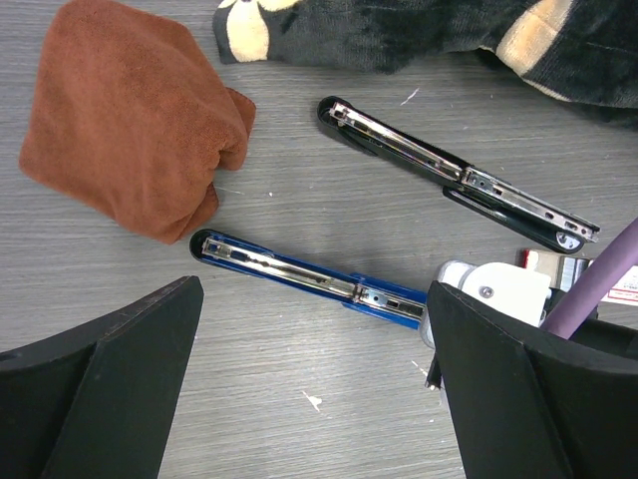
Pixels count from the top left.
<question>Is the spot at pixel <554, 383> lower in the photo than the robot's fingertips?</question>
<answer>Yes.</answer>
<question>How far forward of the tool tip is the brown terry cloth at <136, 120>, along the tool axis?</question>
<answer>14.2 centimeters.</answer>
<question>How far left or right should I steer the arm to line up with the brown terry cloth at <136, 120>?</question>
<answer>Left by 11.9 centimeters.</answer>
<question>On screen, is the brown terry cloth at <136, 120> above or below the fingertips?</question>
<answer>Above.</answer>
